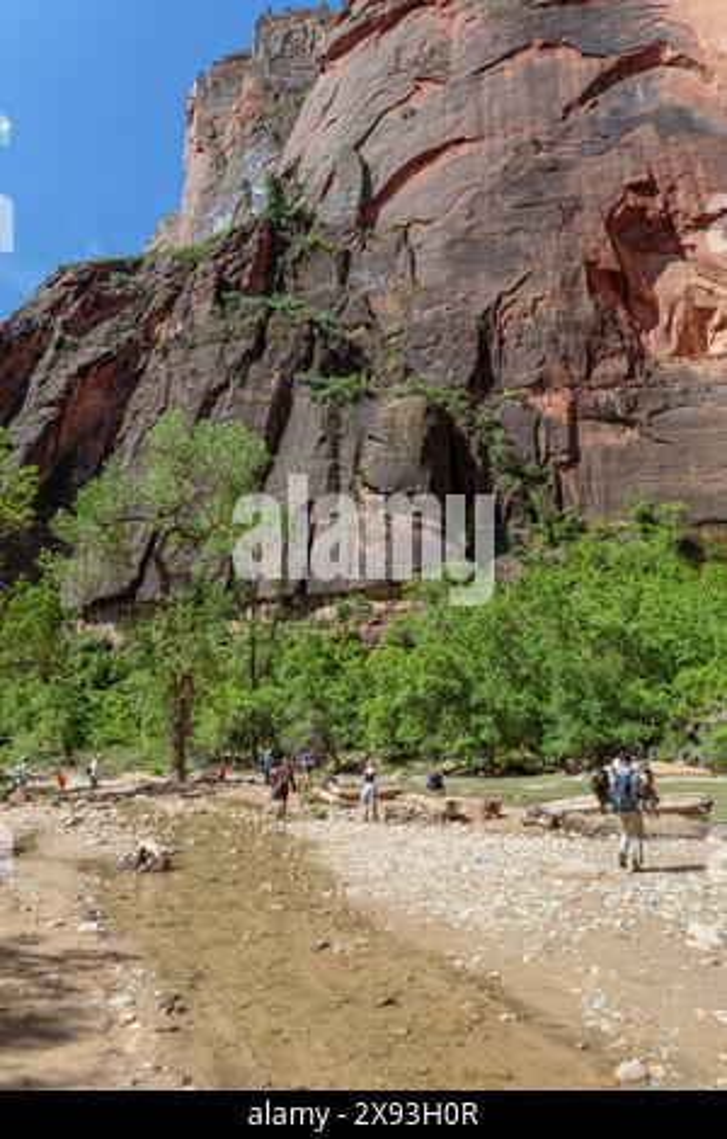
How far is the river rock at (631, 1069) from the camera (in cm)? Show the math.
Edge pixels: (613, 1073), (648, 1073)
Real span ≈ 24.9 cm
Span in the image = 648 - 613 = 35 px
Focal length ≈ 900 px
Distance = focal length × real span / span in the image = 900 × 24.9 / 35 = 640.3 cm
